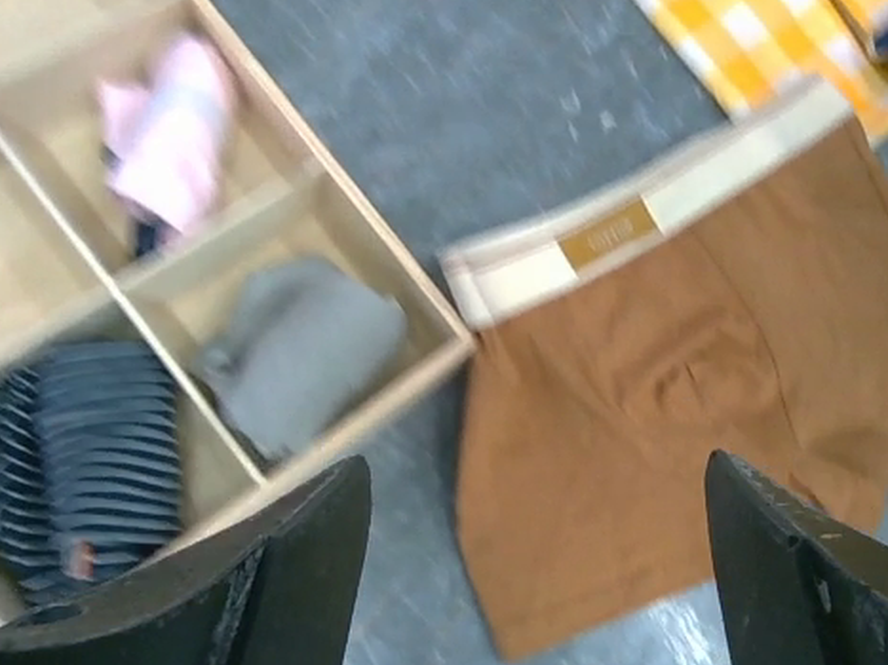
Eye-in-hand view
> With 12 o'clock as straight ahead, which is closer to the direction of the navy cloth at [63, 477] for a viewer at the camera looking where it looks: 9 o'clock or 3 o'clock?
9 o'clock
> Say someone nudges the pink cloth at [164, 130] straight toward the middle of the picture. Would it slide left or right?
right
